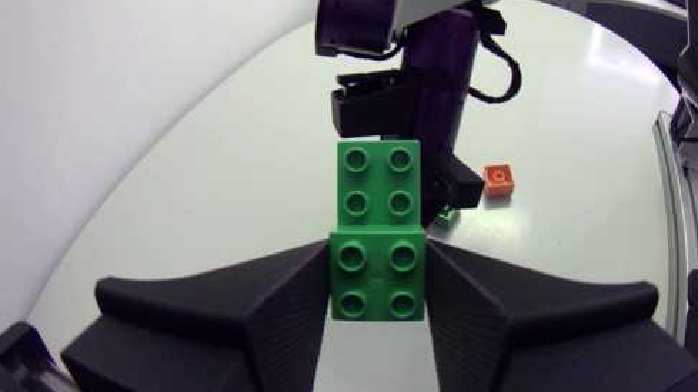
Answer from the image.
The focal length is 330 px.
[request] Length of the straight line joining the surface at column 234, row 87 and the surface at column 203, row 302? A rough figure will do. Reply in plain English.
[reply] Roughly 702 millimeters in a straight line.
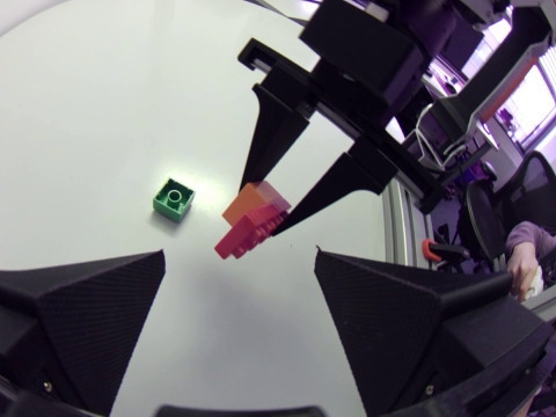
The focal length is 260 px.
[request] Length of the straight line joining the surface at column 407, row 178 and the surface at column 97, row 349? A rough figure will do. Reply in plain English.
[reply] Roughly 167 millimeters in a straight line.
